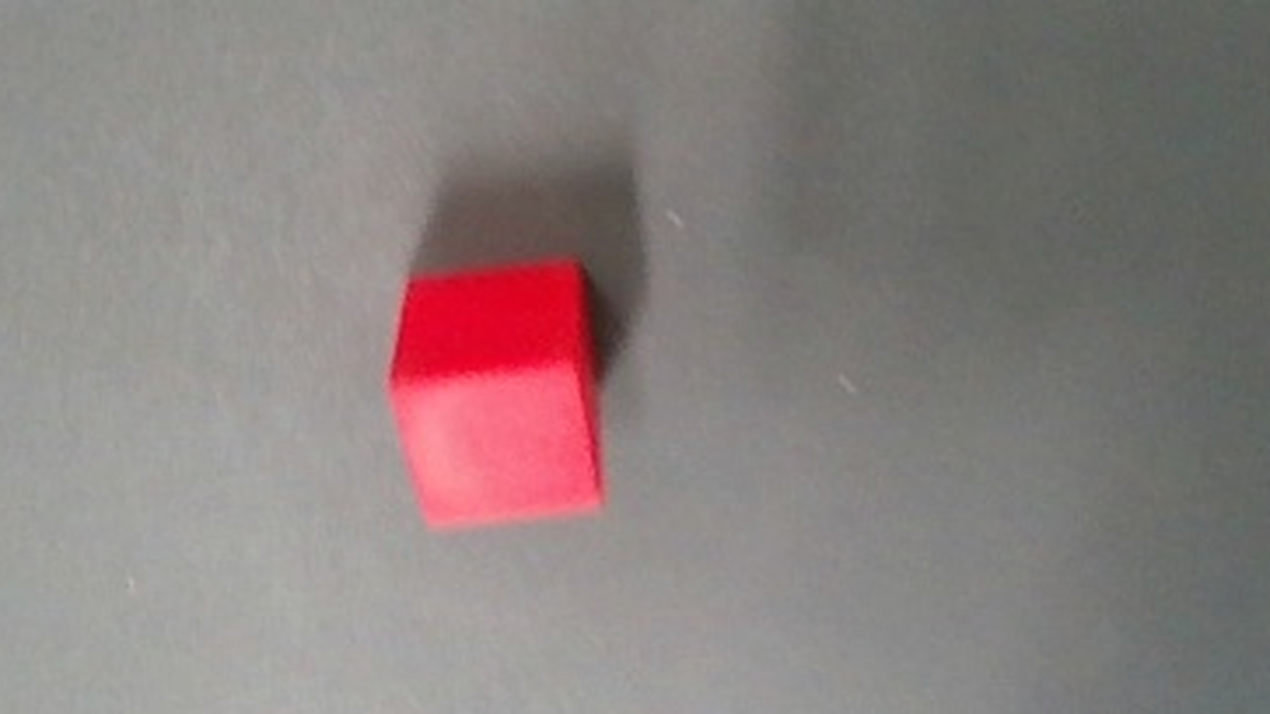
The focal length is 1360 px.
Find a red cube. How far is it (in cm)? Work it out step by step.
Position in the image: (495, 397)
Opposite edges: (482, 268), (509, 522)
Apparent size = √((509 − 482)² + (522 − 268)²) = 255 px
Actual size ≈ 4.9 cm
Depth = focal length × actual size ÷ apparent size = 1360 × 4.9 ÷ 255 = 26.1 cm
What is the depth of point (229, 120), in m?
0.248
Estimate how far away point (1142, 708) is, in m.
0.347
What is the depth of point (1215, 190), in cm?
25.6
